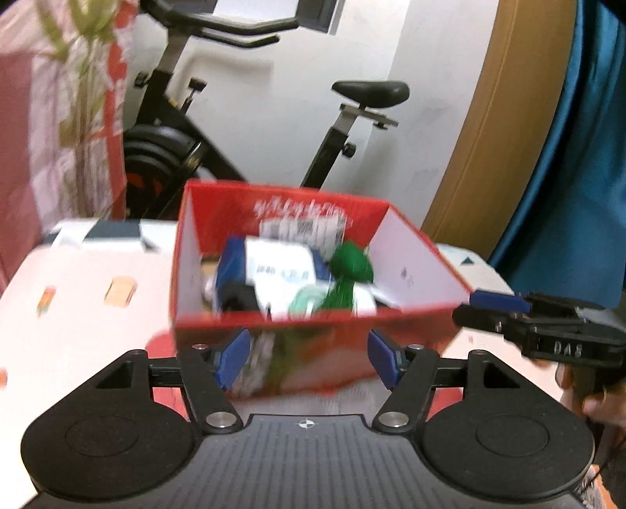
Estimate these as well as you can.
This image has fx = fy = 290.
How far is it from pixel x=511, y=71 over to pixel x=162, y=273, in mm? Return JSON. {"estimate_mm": 878}
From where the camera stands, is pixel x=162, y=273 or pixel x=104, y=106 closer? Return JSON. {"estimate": "pixel x=162, y=273"}
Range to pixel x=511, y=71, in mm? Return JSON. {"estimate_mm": 481}
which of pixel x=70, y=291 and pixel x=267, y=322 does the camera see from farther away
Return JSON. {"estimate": "pixel x=70, y=291"}
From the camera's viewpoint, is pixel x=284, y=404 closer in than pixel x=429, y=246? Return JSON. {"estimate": true}
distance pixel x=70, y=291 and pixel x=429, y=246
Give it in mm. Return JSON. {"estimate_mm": 484}
